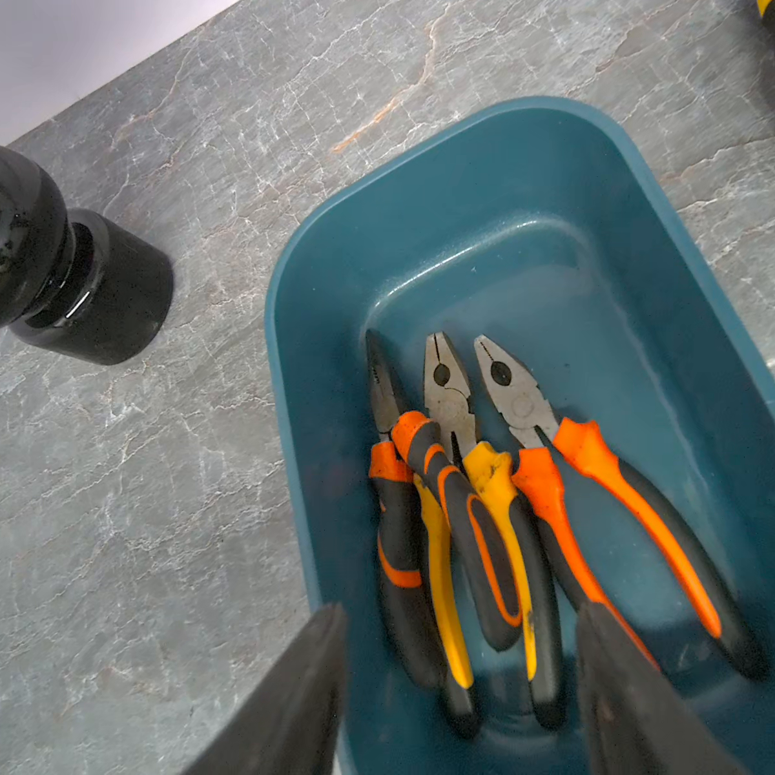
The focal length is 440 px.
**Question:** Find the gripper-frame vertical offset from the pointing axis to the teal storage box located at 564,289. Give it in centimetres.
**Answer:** 2.7 centimetres up

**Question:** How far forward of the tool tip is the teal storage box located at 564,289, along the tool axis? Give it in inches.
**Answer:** 6.2 inches

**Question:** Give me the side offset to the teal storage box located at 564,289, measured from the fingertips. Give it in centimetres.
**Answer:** 5.8 centimetres to the right

